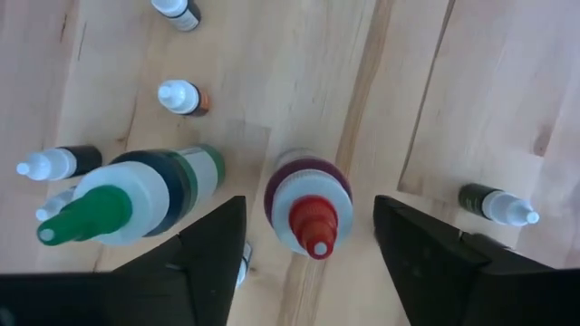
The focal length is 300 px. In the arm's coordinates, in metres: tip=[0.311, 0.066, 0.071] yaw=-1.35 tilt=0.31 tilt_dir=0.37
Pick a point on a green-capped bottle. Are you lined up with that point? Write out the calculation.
Green-capped bottle: at (127, 199)
Where the gripper would land: (316, 212)
Offset right in the image ≈ -0.060 m
Offset up in the image ≈ 0.007 m
Image right, in the arm's axes = (cos(yaw), sin(yaw)) = (cos(-1.35), sin(-1.35)) = (0.219, -0.976)
Image up, in the arm's axes = (-sin(yaw), cos(yaw)) = (0.976, 0.219)
Move = offset right × image right + offset up × image up = -0.060 × (0.219, -0.976) + 0.007 × (0.976, 0.219) = (-0.006, 0.060) m
New position = tip + move = (0.311, 0.066) + (-0.006, 0.060) = (0.305, 0.126) m
Length of the move = √((-0.006)² + 0.060²) = 0.060 m
Lined up (within 0.02 m)? 0.060 ≥ 0.02, so no
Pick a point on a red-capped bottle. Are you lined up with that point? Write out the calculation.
Red-capped bottle: at (306, 207)
Where the gripper would land: (316, 212)
Offset right in the image ≈ -0.004 m
Offset up in the image ≈ 0.006 m
Image right, in the arm's axes = (cos(yaw), sin(yaw)) = (cos(-1.35), sin(-1.35)) = (0.219, -0.976)
Image up, in the arm's axes = (-sin(yaw), cos(yaw)) = (0.976, 0.219)
Move = offset right × image right + offset up × image up = -0.004 × (0.219, -0.976) + 0.006 × (0.976, 0.219) = (0.005, 0.005) m
New position = tip + move = (0.311, 0.066) + (0.005, 0.005) = (0.316, 0.071) m
Length of the move = √(0.005² + 0.005²) = 0.007 m
Lined up (within 0.02 m)? 0.007 < 0.02, so yes
